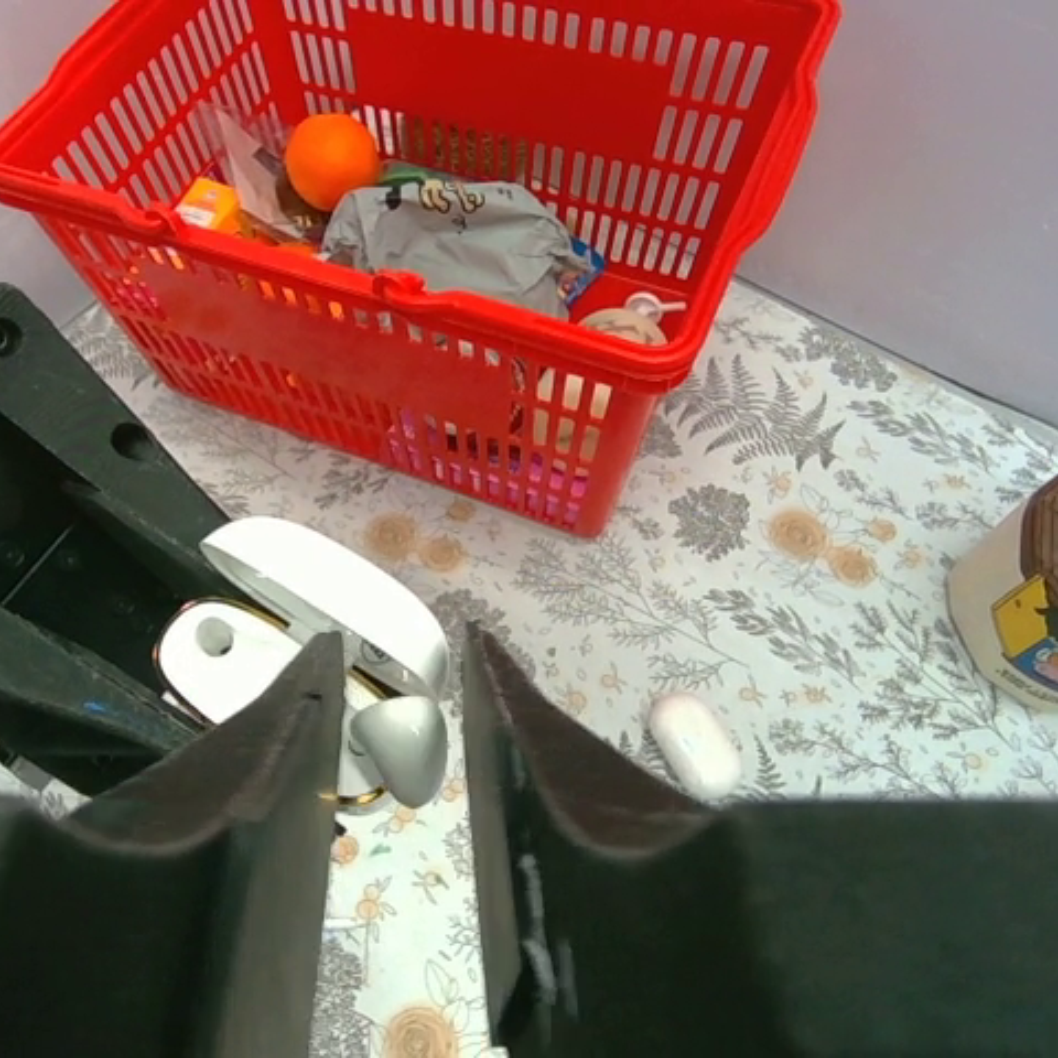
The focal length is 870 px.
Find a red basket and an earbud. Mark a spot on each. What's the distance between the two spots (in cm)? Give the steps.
Red basket: pixel (653, 120), depth: about 61.5 cm
Earbud: pixel (402, 732), depth: about 14.9 cm
Offset in the image plane: about 37.6 cm
Depth offset = 61.5 - 14.9 = 46.6 cm
Straight-line distance = sqrt(offset in the image plane^2 + depth offset^2) = sqrt(37.6^2 + 46.6^2) = 59.9 cm
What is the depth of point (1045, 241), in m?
0.564
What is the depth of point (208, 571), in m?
0.175
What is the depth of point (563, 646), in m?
0.586
